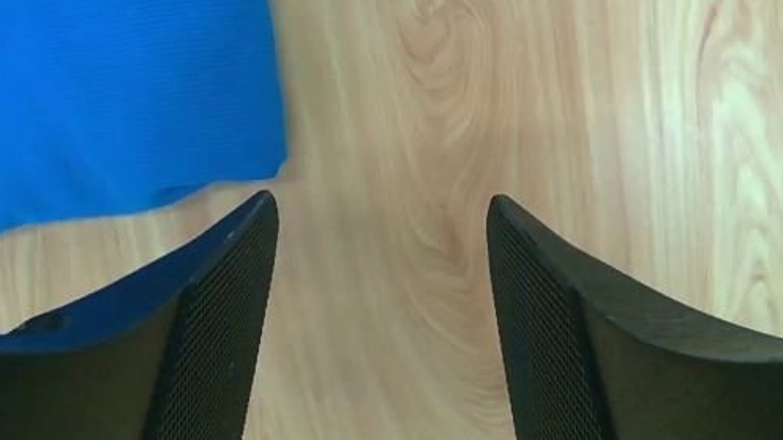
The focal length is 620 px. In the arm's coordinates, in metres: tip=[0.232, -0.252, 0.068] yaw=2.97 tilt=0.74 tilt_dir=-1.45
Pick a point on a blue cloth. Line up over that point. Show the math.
Blue cloth: at (71, 38)
Spot straight below the gripper: (424, 172)
Offset right in the image ≈ -0.105 m
Offset up in the image ≈ 0.042 m
Image right, in the arm's axes = (cos(yaw), sin(yaw)) = (cos(2.97), sin(2.97)) = (-0.985, 0.171)
Image up, in the arm's axes = (-sin(yaw), cos(yaw)) = (-0.171, -0.985)
Move = offset right × image right + offset up × image up = -0.105 × (-0.985, 0.171) + 0.042 × (-0.171, -0.985) = (0.096, -0.059) m
New position = tip + move = (0.232, -0.252) + (0.096, -0.059) = (0.328, -0.311) m
Distance to move = √(0.096² + (-0.059)²) = 0.113 m
Lined up to begin with (within 0.02 m)? 0.113 ≥ 0.02, so no
